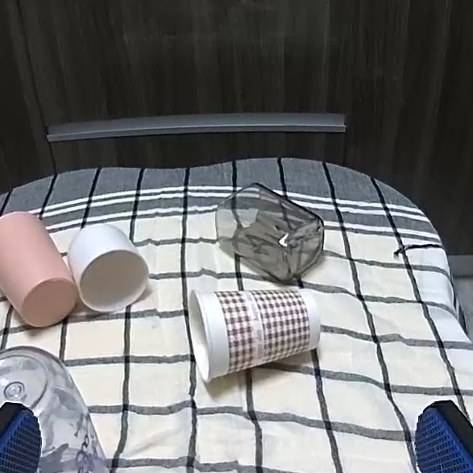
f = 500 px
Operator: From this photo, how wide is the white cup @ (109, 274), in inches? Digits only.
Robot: 2.5
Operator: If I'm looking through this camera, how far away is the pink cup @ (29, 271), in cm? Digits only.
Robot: 42.2
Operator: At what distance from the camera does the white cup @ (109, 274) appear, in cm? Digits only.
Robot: 43.9
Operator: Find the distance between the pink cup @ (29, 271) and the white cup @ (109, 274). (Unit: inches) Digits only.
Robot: 2.9
